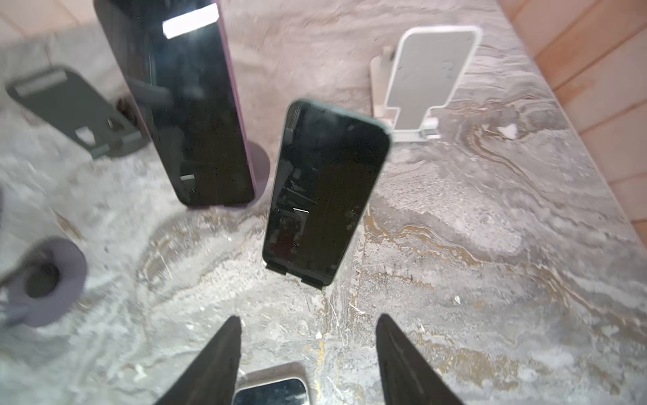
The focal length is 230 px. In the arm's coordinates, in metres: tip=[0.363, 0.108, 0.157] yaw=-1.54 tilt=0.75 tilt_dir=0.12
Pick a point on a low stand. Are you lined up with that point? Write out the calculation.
Low stand: pixel (312, 280)
Going straight down, the gripper lands at: (315, 291)
Offset right in the picture ~ -0.002 m
Offset up in the picture ~ 0.012 m
Picture right, in the arm's axes = (cos(yaw), sin(yaw)) = (cos(-1.54), sin(-1.54)) = (0.031, -1.000)
Picture up, in the arm's axes = (-sin(yaw), cos(yaw)) = (1.000, 0.031)
Move = offset right * picture right + offset up * picture up = -0.002 * (0.031, -1.000) + 0.012 * (1.000, 0.031) = (0.012, 0.002) m
Goal = tip + move = (0.363, 0.108) + (0.012, 0.002) = (0.375, 0.110) m
Length of the move = sqrt(0.012**2 + 0.002**2) = 0.012 m
Lined up (within 0.02 m)? 0.012 < 0.02, so yes
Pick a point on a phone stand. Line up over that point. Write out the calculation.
Phone stand: pixel (261, 163)
Going straight down, the gripper lands at: (315, 291)
Offset right in the picture ~ -0.062 m
Offset up in the picture ~ 0.133 m
Picture right, in the arm's axes = (cos(yaw), sin(yaw)) = (cos(-1.54), sin(-1.54)) = (0.031, -1.000)
Picture up, in the arm's axes = (-sin(yaw), cos(yaw)) = (1.000, 0.031)
Move = offset right * picture right + offset up * picture up = -0.062 * (0.031, -1.000) + 0.133 * (1.000, 0.031) = (0.131, 0.066) m
Goal = tip + move = (0.363, 0.108) + (0.131, 0.066) = (0.494, 0.174) m
Length of the move = sqrt(0.131**2 + 0.066**2) = 0.147 m
Lined up before the move (within 0.02 m)? 0.147 >= 0.02, so no
